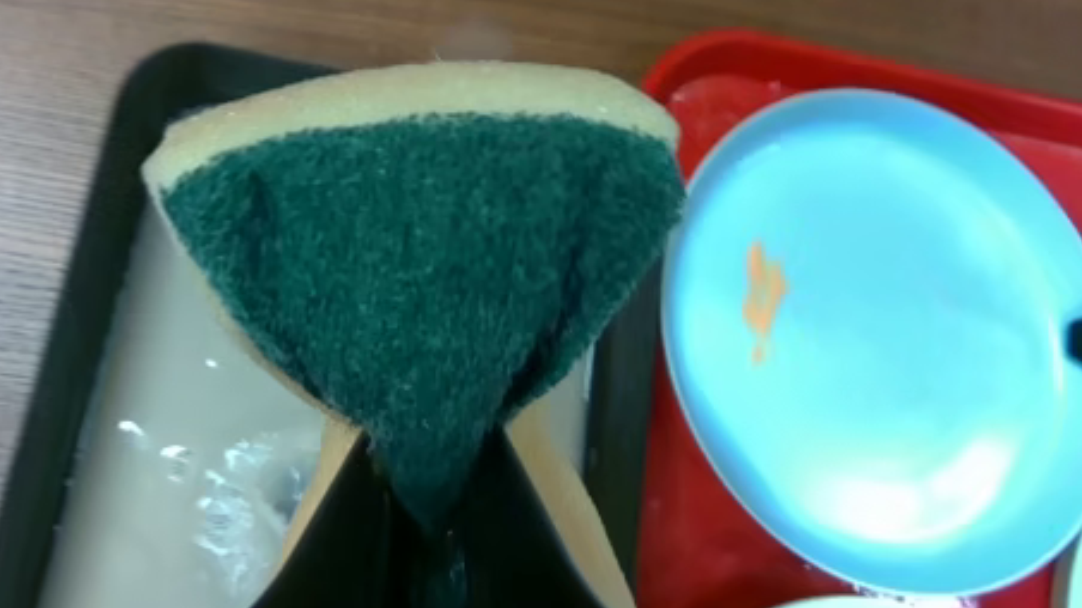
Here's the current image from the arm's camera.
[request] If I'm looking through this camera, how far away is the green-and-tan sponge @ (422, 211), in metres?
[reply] approx. 0.073 metres
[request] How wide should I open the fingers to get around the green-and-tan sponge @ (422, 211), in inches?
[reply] approx. 1.6 inches
